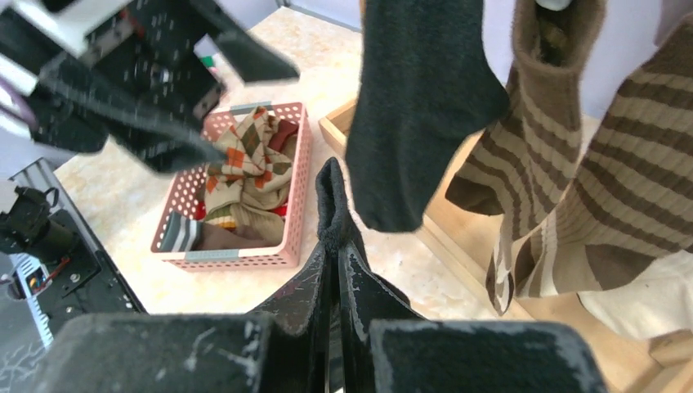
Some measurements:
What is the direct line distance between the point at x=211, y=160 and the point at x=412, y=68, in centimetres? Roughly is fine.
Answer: 15 centimetres
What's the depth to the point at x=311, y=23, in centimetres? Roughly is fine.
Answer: 90 centimetres
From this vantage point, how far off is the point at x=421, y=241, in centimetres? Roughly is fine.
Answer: 52 centimetres
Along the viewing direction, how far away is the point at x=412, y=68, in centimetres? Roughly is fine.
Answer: 18 centimetres
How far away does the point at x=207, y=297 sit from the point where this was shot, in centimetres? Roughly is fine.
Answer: 53 centimetres
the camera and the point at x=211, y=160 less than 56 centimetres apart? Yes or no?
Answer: Yes
